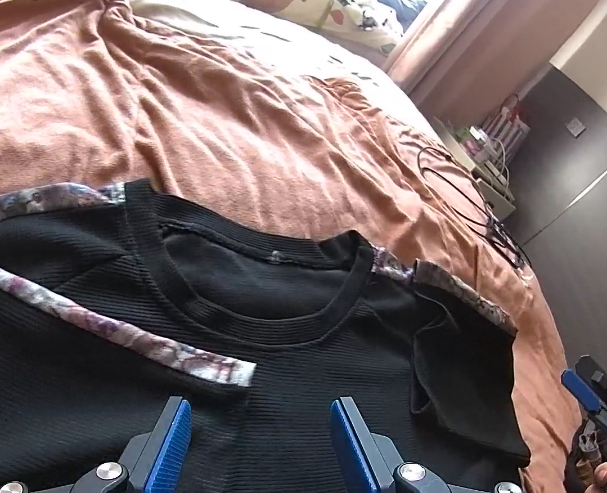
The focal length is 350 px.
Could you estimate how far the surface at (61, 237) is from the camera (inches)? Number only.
6.7
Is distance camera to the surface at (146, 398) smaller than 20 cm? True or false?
true
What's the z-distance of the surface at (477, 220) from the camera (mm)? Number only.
590
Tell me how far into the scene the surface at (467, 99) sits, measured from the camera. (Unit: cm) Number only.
141.7
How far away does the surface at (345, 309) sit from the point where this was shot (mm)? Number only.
272
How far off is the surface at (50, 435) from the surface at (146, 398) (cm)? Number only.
5.6
